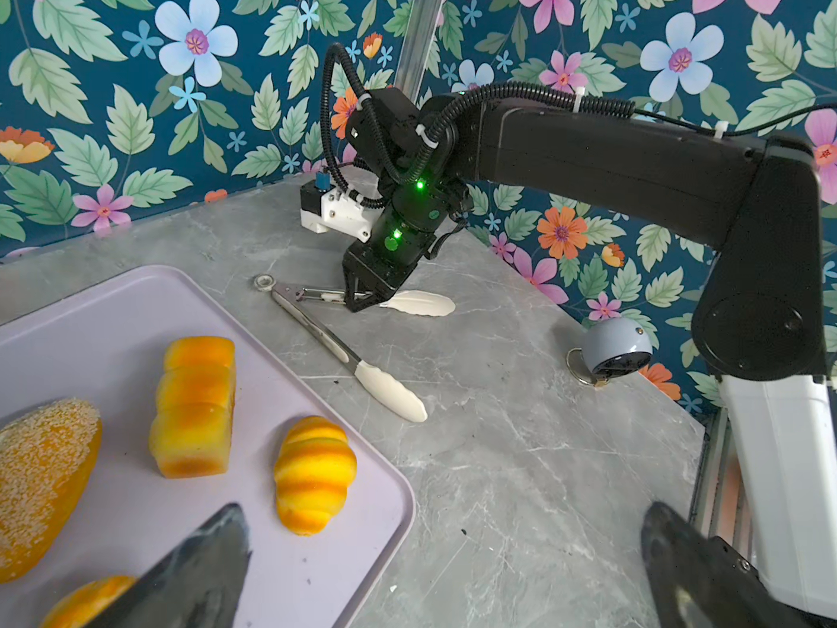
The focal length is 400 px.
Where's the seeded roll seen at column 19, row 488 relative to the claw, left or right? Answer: That's left.
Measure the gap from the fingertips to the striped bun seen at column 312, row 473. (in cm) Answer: Around 27.2 cm to the striped bun seen at column 312, row 473.
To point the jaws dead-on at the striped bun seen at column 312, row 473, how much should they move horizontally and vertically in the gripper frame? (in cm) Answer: The in-plane displacement from the gripper axis to the striped bun seen at column 312, row 473 amounts to 10.8 cm to the left and 18.0 cm down.
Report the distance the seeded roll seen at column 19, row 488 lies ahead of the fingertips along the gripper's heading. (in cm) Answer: Roughly 12.0 cm.
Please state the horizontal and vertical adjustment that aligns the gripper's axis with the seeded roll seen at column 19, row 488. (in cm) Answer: Aligning the claw with the seeded roll seen at column 19, row 488 in the gripper frame takes 27.5 cm to the left and 13.0 cm down.
